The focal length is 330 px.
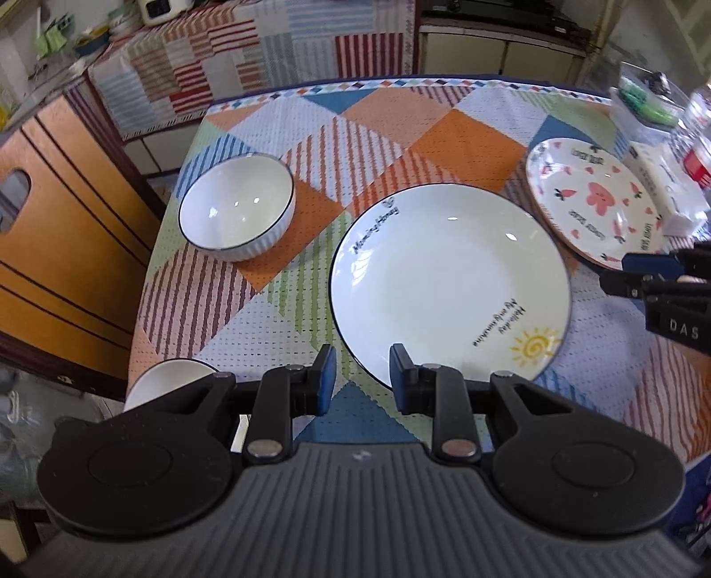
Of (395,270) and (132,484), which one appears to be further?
(395,270)

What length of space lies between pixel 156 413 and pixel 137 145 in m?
1.657

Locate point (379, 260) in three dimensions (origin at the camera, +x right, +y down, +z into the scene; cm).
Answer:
(1.8, -1.1, 28.1)

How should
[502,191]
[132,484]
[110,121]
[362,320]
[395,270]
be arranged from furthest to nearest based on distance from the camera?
[110,121] → [502,191] → [395,270] → [362,320] → [132,484]

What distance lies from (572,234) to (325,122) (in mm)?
345

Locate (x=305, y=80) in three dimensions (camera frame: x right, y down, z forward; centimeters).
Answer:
(-20.4, -74.4, 111.3)

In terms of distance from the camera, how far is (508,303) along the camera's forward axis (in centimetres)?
25.7

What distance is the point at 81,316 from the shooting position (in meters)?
0.365

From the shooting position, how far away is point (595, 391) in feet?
0.767

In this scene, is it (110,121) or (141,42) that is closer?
(141,42)

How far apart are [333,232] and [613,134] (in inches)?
19.80

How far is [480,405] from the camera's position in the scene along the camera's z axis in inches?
3.67

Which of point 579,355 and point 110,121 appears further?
point 110,121

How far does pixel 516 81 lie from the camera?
470 mm

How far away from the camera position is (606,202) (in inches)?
12.67

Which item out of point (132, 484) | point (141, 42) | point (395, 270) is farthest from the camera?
point (141, 42)

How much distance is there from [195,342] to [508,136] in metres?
0.455

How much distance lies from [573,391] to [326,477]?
11.02 inches

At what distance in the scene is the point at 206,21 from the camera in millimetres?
819

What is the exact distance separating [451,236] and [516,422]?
9.45 inches

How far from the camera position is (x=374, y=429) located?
0.242m

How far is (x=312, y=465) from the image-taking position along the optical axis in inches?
2.17

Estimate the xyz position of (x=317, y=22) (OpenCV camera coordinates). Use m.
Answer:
(-0.143, -0.868, 0.895)
